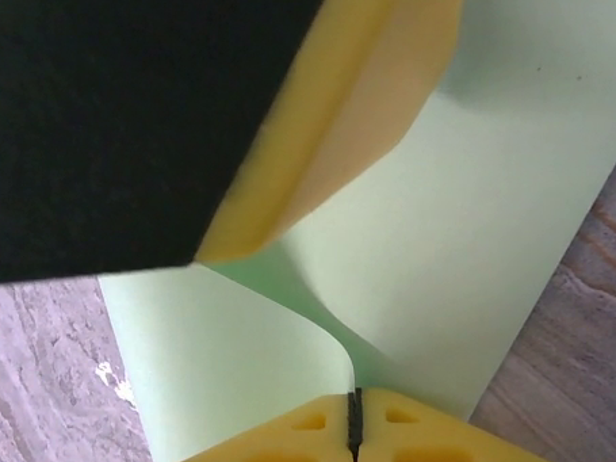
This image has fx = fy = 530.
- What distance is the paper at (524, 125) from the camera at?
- 7.8 centimeters
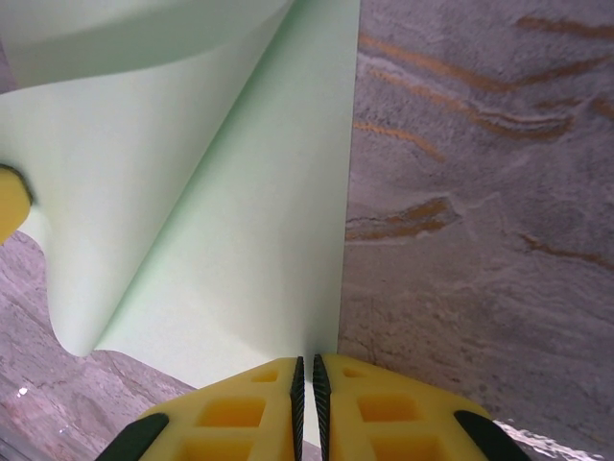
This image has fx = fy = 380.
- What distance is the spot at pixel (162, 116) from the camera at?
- 7.5 centimeters
